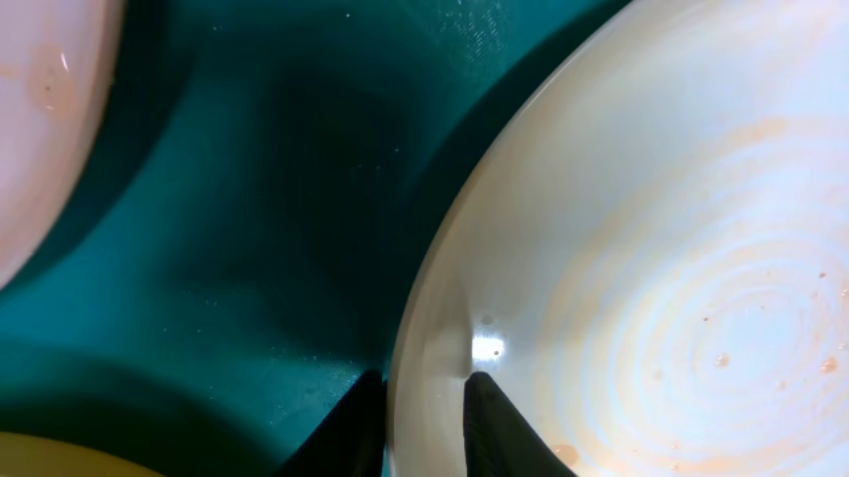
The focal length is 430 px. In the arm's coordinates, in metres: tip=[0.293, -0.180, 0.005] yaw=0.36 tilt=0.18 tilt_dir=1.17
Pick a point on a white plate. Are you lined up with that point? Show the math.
White plate: pixel (637, 265)
Going straight down, the gripper lands at: (418, 369)
Error right in the image ≈ 0.052 m
Error up in the image ≈ 0.025 m
Image right, in the arm's axes = (cos(yaw), sin(yaw)) = (cos(0.36), sin(0.36)) = (0.936, 0.352)
Image up, in the arm's axes = (-sin(yaw), cos(yaw)) = (-0.352, 0.936)
Move = error right × image right + error up × image up = 0.052 × (0.936, 0.352) + 0.025 × (-0.352, 0.936) = (0.040, 0.042) m
Goal = tip + move = (0.293, -0.180) + (0.040, 0.042) = (0.333, -0.138) m
Length of the move = √(0.040² + 0.042²) = 0.058 m
Lined up (within 0.02 m)? 0.058 ≥ 0.02, so no
